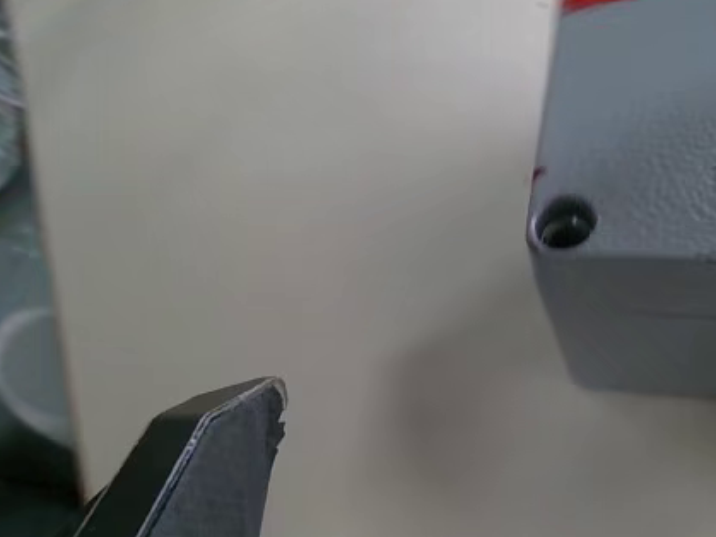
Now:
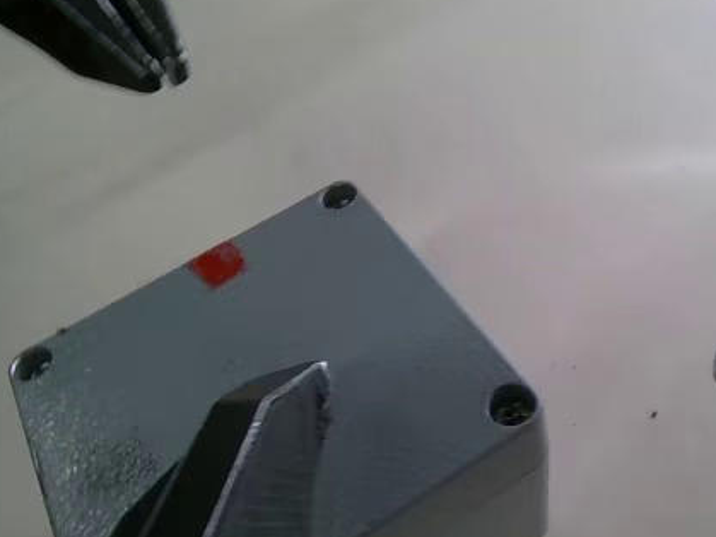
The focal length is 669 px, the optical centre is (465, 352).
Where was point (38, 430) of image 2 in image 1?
moved
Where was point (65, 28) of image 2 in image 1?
out of view
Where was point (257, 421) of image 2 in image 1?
on the gripper
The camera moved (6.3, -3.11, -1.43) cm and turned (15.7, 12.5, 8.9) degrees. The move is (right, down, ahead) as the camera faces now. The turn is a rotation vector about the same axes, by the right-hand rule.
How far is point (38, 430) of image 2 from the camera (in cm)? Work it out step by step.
In image 1: it moved, so can't triangulate
Depth by eye ≈ 11.8 cm
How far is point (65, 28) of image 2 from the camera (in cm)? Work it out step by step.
In image 1: out of view, so can't triangulate
Depth by eye ≈ 12.0 cm
